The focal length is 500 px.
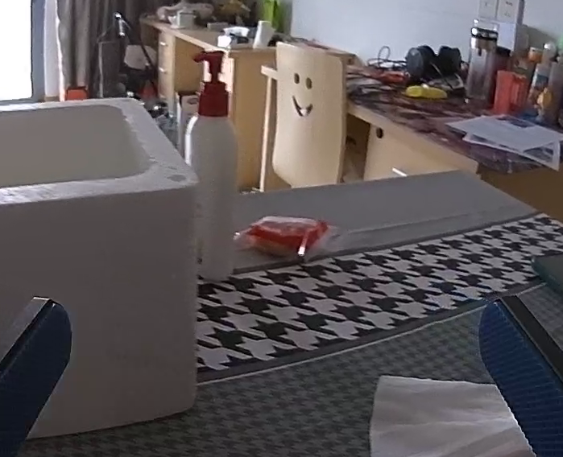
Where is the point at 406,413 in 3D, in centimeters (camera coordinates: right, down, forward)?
(8.1, 12.4, 30.6)

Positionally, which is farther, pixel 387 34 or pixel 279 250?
pixel 387 34

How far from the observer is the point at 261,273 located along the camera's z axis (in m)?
0.450

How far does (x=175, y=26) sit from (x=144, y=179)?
2.621 metres

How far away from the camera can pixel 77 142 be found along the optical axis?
33.4cm

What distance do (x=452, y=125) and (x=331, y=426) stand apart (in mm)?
851

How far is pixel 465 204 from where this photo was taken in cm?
63.5

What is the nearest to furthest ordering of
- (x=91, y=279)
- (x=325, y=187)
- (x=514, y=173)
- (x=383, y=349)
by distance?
1. (x=91, y=279)
2. (x=383, y=349)
3. (x=325, y=187)
4. (x=514, y=173)

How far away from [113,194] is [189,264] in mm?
56

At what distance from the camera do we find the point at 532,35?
1.213 meters

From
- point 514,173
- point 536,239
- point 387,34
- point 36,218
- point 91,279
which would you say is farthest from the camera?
point 387,34

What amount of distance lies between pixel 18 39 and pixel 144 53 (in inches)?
45.27

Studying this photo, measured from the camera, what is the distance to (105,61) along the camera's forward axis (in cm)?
293.7

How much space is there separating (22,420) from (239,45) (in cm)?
187.2

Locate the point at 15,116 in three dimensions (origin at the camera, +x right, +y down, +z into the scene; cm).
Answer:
(-18.8, -7.4, 30.8)

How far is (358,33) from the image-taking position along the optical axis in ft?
6.414

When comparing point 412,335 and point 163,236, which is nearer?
point 163,236

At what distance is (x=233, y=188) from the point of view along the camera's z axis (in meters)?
0.403

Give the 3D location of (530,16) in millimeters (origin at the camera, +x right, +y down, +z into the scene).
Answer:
(724, -584, 1202)

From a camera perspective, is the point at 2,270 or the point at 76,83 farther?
the point at 76,83

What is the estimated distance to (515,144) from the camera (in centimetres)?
91.2

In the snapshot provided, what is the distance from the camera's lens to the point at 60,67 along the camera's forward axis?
126.50 inches

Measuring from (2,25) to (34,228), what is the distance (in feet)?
12.188
